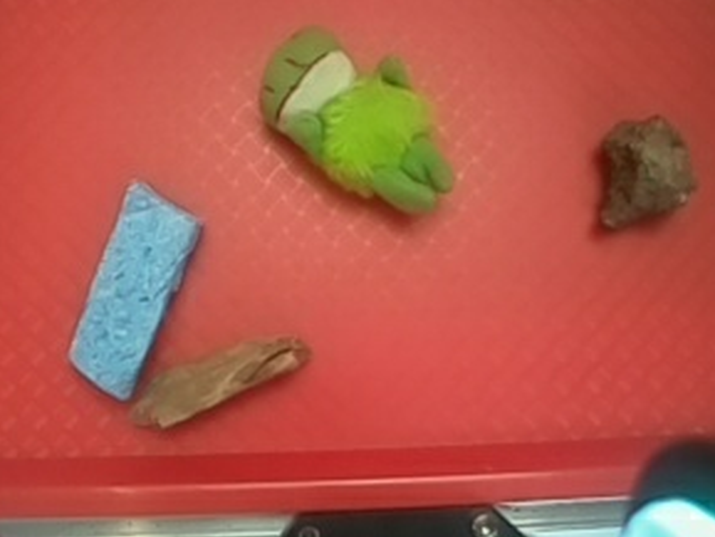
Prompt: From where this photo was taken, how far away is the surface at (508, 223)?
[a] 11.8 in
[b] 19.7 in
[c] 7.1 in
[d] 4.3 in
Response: a

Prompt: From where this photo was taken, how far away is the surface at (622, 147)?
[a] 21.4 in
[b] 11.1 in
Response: b

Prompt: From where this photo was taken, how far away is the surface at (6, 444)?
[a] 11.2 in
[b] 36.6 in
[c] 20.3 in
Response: a

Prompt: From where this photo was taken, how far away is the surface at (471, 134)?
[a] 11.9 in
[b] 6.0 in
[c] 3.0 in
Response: a

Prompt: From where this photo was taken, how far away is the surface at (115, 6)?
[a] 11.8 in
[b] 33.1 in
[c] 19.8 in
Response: a

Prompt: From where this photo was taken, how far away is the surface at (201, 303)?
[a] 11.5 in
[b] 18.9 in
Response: a

